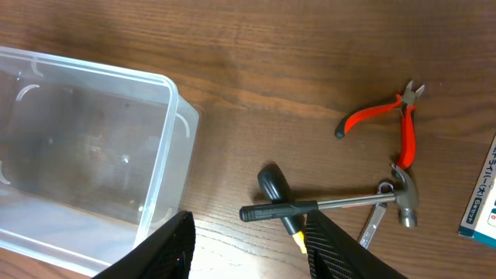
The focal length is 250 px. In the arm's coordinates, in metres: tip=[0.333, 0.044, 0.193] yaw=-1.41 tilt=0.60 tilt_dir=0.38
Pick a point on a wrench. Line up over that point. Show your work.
Wrench: pixel (384, 187)
Going straight down, the gripper lands at: (271, 195)
Offset right in the image ≈ 0.123 m
Offset up in the image ≈ 0.009 m
Image right, in the arm's axes = (cos(yaw), sin(yaw)) = (cos(-1.41), sin(-1.41)) = (0.160, -0.987)
Image up, in the arm's axes = (-sin(yaw), cos(yaw)) = (0.987, 0.160)
Move = offset right * image right + offset up * image up = 0.123 * (0.160, -0.987) + 0.009 * (0.987, 0.160) = (0.029, -0.120) m
Goal = tip + move = (0.333, 0.044) + (0.029, -0.120) = (0.362, -0.076) m
Distance to move = sqrt(0.029^2 + (-0.120)^2) = 0.123 m
Lined up before moving (within 0.02 m)? 0.123 >= 0.02, so no
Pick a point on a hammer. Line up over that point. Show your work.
Hammer: pixel (404, 196)
Going straight down, the gripper lands at: (271, 195)
Offset right in the image ≈ 0.135 m
Offset up in the image ≈ 0.001 m
Image right, in the arm's axes = (cos(yaw), sin(yaw)) = (cos(-1.41), sin(-1.41)) = (0.160, -0.987)
Image up, in the arm's axes = (-sin(yaw), cos(yaw)) = (0.987, 0.160)
Move = offset right * image right + offset up * image up = 0.135 * (0.160, -0.987) + 0.001 * (0.987, 0.160) = (0.023, -0.133) m
Goal = tip + move = (0.333, 0.044) + (0.023, -0.133) = (0.356, -0.089) m
Distance to move = sqrt(0.023^2 + (-0.133)^2) = 0.135 m
Lined up before moving (within 0.02 m)? 0.135 >= 0.02, so no
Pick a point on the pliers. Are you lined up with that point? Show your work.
Pliers: pixel (401, 101)
Going straight down, the gripper lands at: (271, 195)
Offset right in the image ≈ 0.145 m
Offset up in the image ≈ 0.103 m
Image right, in the arm's axes = (cos(yaw), sin(yaw)) = (cos(-1.41), sin(-1.41)) = (0.160, -0.987)
Image up, in the arm's axes = (-sin(yaw), cos(yaw)) = (0.987, 0.160)
Move = offset right * image right + offset up * image up = 0.145 * (0.160, -0.987) + 0.103 * (0.987, 0.160) = (0.125, -0.127) m
Goal = tip + move = (0.333, 0.044) + (0.125, -0.127) = (0.458, -0.083) m
Distance to move = sqrt(0.125^2 + (-0.127)^2) = 0.178 m
Lined up (within 0.02 m)? 0.178 >= 0.02, so no
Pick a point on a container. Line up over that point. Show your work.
Container: pixel (98, 120)
Going straight down, the gripper lands at: (271, 195)
Offset right in the image ≈ -0.234 m
Offset up in the image ≈ 0.096 m
Image right, in the arm's axes = (cos(yaw), sin(yaw)) = (cos(-1.41), sin(-1.41)) = (0.160, -0.987)
Image up, in the arm's axes = (-sin(yaw), cos(yaw)) = (0.987, 0.160)
Move = offset right * image right + offset up * image up = -0.234 * (0.160, -0.987) + 0.096 * (0.987, 0.160) = (0.057, 0.246) m
Goal = tip + move = (0.333, 0.044) + (0.057, 0.246) = (0.390, 0.290) m
Distance to move = sqrt(0.057^2 + 0.246^2) = 0.253 m
Lined up before moving (within 0.02 m)? 0.253 >= 0.02, so no
